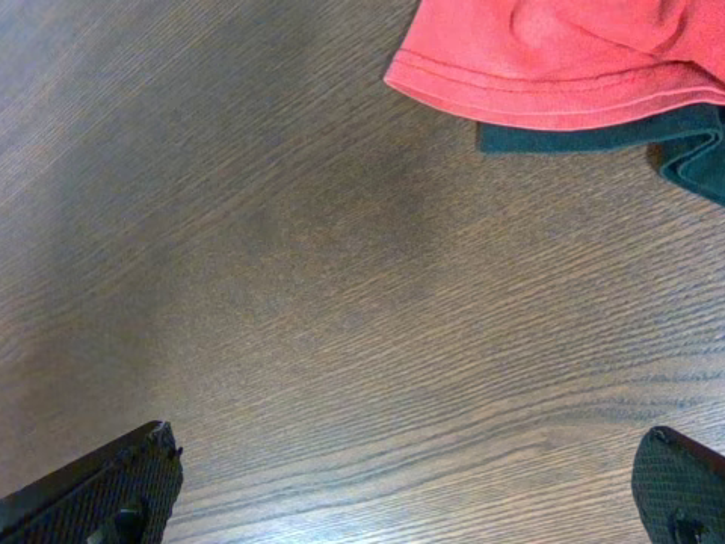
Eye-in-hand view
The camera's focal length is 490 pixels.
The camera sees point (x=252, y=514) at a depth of 29 cm.
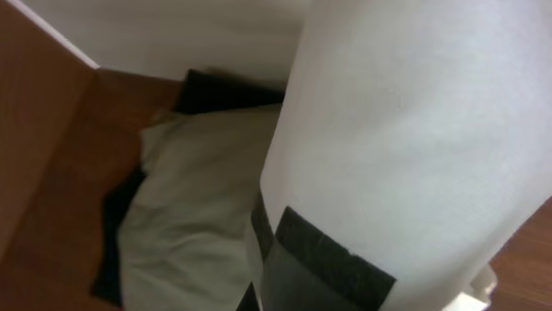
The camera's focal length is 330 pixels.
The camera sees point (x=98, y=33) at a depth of 39 cm.
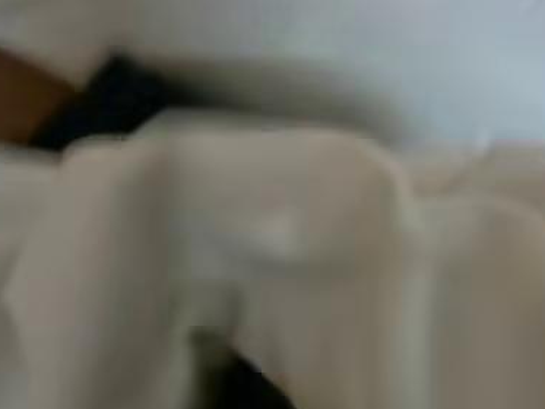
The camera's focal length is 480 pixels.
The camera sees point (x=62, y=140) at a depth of 17 cm.
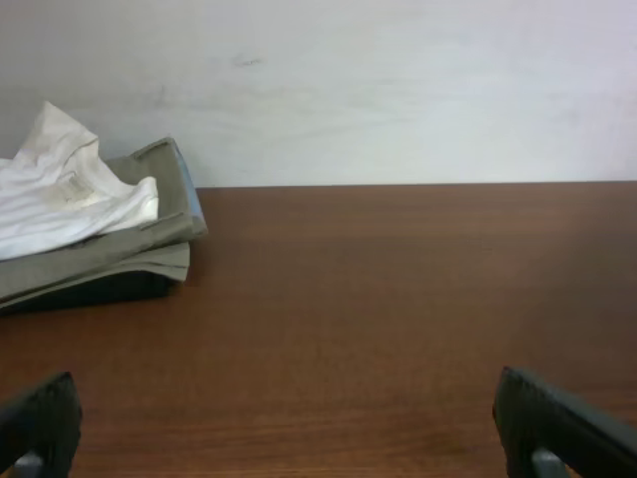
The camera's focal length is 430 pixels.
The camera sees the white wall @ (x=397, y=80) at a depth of 56 cm.
